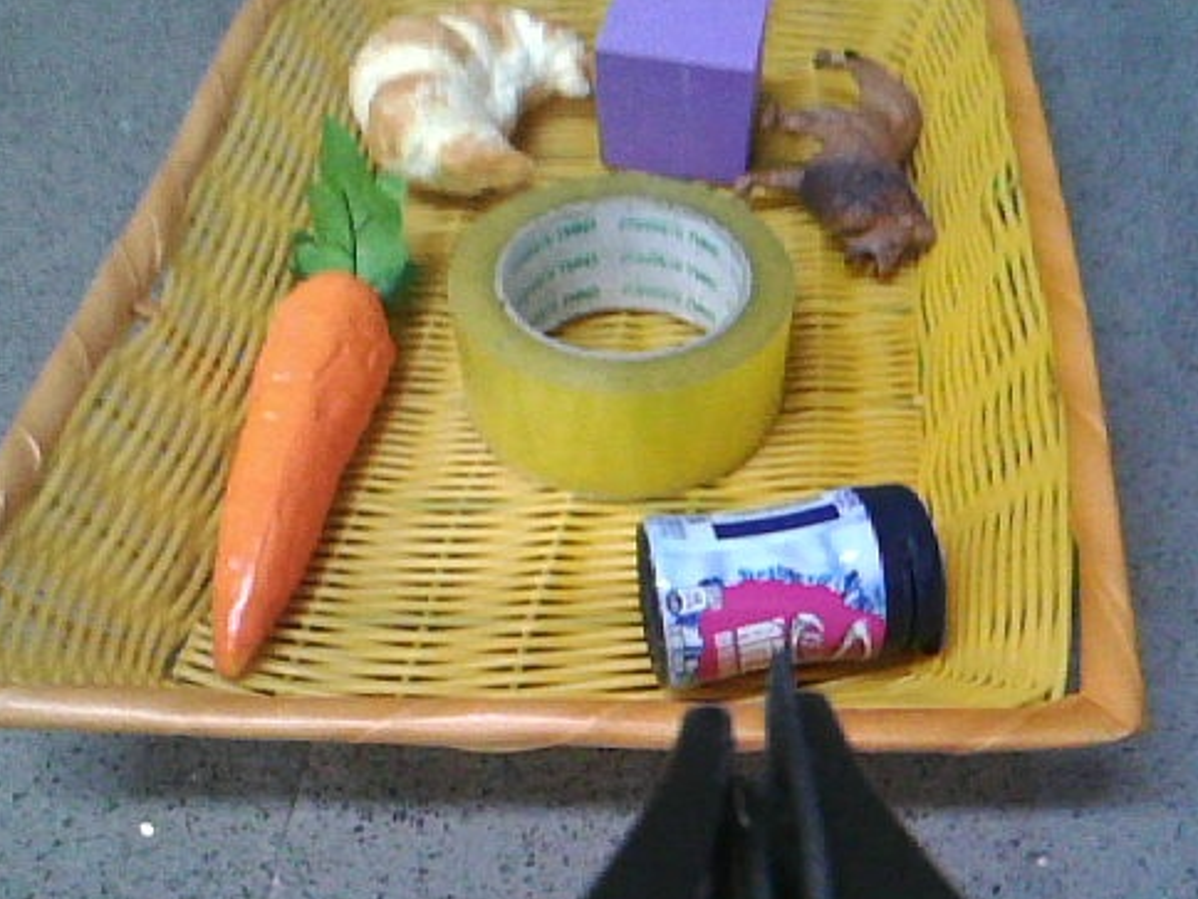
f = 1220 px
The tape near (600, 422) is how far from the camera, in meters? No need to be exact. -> approx. 0.36 m
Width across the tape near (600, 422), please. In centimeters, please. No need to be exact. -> approx. 10 cm
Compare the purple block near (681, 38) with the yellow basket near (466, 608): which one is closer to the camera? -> the yellow basket
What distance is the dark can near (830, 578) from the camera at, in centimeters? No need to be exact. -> approx. 31 cm
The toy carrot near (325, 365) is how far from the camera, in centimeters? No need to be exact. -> approx. 38 cm
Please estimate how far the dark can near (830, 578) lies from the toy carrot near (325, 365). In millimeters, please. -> approx. 176 mm
